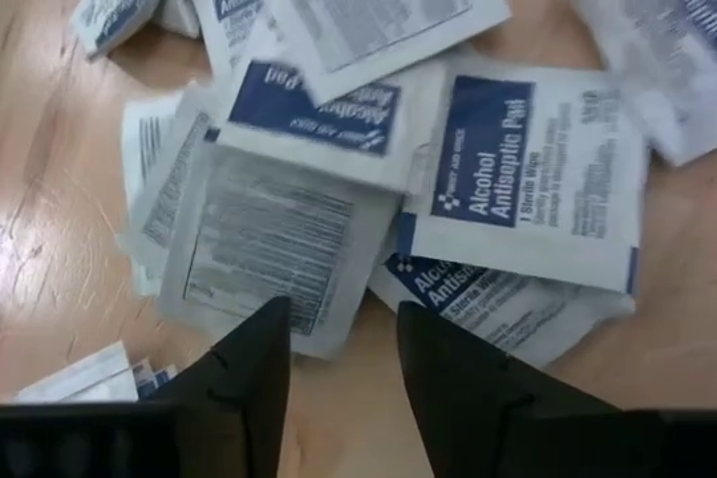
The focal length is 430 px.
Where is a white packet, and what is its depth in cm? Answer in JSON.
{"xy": [525, 210], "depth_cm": 10.1}
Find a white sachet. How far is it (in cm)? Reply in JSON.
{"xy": [357, 138], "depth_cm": 10.3}
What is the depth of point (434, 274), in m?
0.108
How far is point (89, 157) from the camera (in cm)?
15.5
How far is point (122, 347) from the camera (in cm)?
13.9
